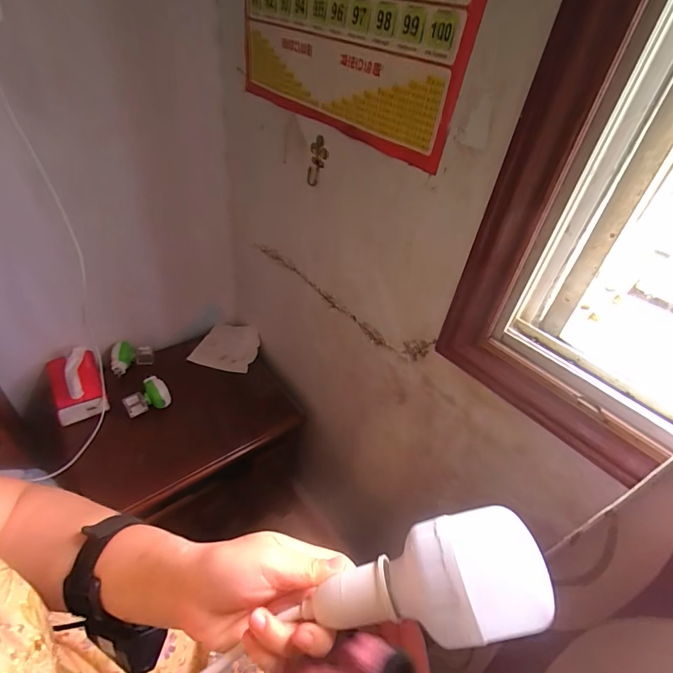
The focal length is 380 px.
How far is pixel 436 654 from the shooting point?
2.058ft

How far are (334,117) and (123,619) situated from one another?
0.609 metres

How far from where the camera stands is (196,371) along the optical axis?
3.037ft

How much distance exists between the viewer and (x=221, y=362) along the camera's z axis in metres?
0.951

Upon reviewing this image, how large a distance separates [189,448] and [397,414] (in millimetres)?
418

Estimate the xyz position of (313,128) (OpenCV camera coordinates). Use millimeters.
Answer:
(-37, -333, 606)

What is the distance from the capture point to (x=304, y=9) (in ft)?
1.823

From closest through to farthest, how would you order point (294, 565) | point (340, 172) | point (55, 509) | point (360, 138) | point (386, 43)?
point (294, 565) → point (55, 509) → point (386, 43) → point (360, 138) → point (340, 172)

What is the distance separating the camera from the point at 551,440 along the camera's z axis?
1.437ft

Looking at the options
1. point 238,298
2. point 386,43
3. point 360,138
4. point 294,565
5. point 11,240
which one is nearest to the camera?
point 294,565

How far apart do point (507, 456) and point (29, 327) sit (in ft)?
3.086

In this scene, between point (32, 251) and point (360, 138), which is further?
point (32, 251)

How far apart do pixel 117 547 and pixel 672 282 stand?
0.938 meters

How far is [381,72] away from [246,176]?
0.473m

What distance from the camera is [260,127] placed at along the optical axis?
2.438 feet

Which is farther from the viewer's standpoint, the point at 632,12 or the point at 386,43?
the point at 386,43

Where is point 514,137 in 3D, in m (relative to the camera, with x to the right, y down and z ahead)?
(0.169, -0.189, 0.358)

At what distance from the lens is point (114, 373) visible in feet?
2.801

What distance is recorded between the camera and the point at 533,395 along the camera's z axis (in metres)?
0.442

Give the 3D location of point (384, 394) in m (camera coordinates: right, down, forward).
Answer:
(0.085, 0.102, 0.667)

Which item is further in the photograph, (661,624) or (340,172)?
(340,172)

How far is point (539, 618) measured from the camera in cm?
21.6

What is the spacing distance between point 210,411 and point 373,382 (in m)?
0.388
